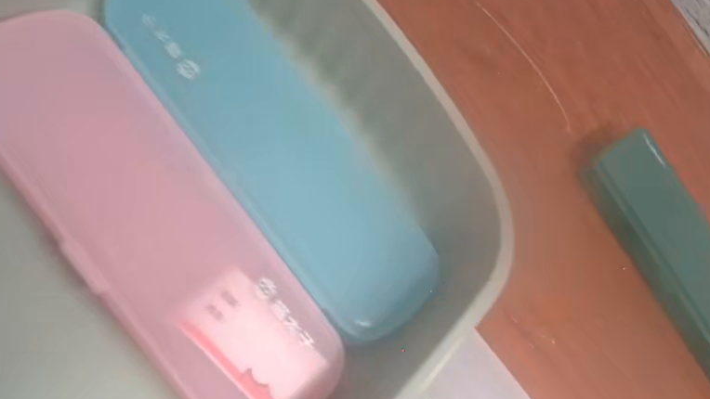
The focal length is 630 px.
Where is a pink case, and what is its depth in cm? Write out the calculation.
Location: (56, 102)
Endpoints: (78, 272), (211, 171)
Size in pixels = √((211 − 78)² + (272 − 171)²) = 167 px
Real size ≈ 7.4 cm
Distance = focal length × real size / size in pixels = 630 × 7.4 / 167 = 27.9 cm
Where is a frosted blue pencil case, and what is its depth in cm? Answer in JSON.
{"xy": [273, 136], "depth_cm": 33.0}
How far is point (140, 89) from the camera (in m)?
0.305
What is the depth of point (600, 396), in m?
0.396
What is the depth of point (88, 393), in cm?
26.2
